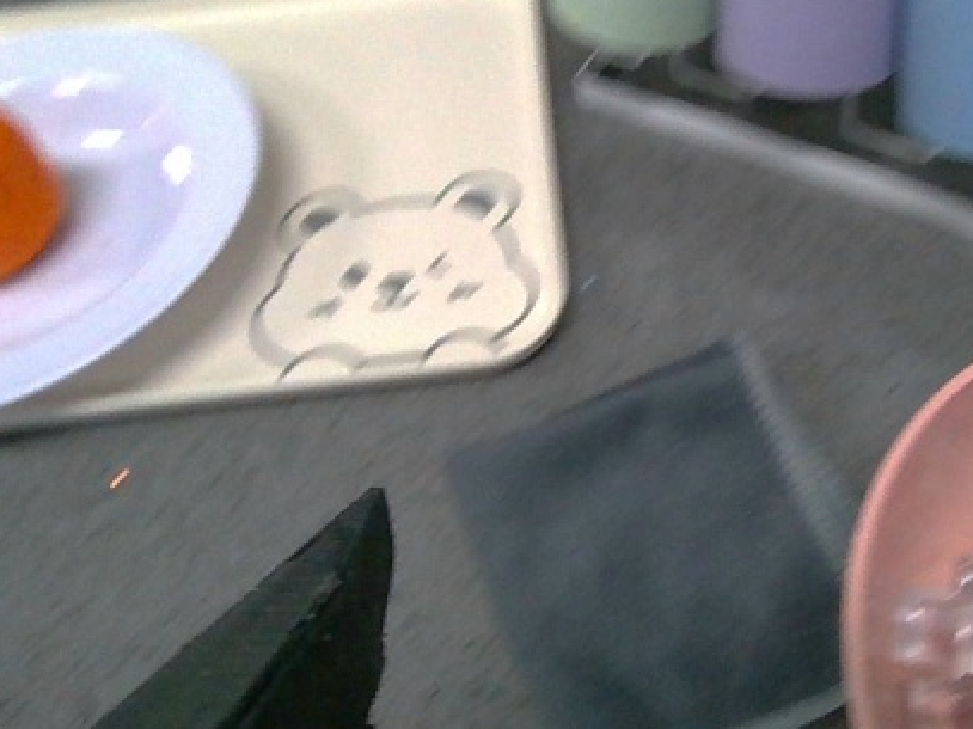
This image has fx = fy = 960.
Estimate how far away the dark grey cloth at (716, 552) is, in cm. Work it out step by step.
Real span: about 12.2 cm
Edges: (509, 640), (846, 498)
Span in the image = sqrt((846 - 509)^2 + (640 - 498)^2) = 366 px
Distance from the camera = focal length * real span / span in the image = 960 * 12.2 / 366 = 32.0 cm
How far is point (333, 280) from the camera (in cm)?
40.9
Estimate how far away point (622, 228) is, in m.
0.42
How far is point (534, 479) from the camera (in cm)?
34.0
